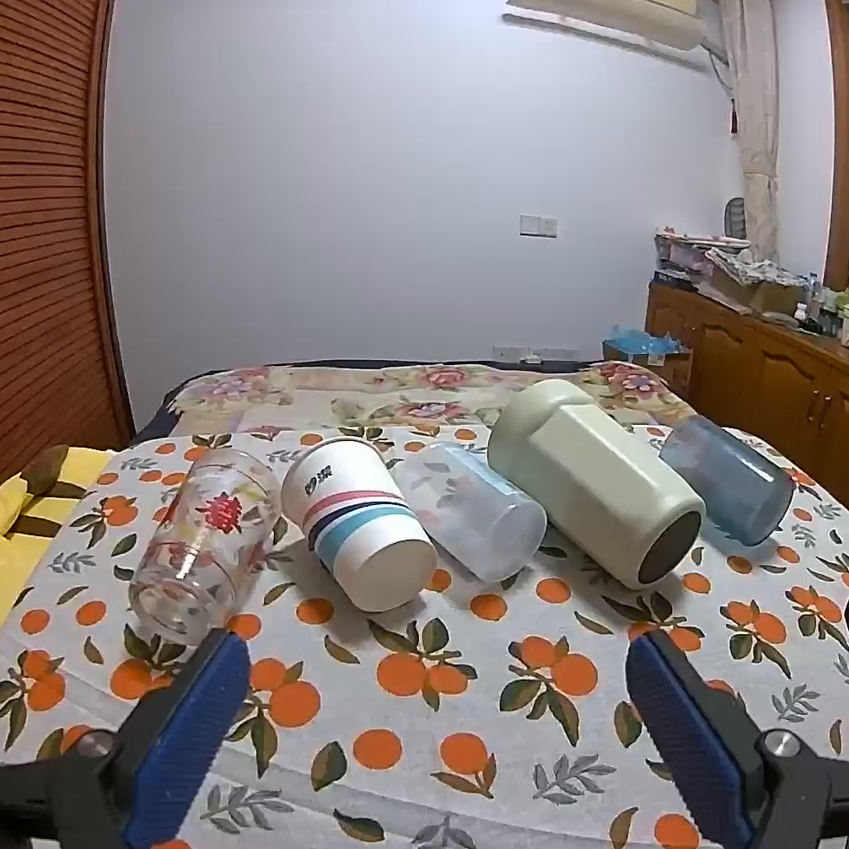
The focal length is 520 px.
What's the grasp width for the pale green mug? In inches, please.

I'd say 2.9 inches.

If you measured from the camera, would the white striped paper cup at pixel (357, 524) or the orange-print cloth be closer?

Closer: the orange-print cloth

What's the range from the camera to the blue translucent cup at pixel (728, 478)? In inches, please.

Depth: 13.2 inches.

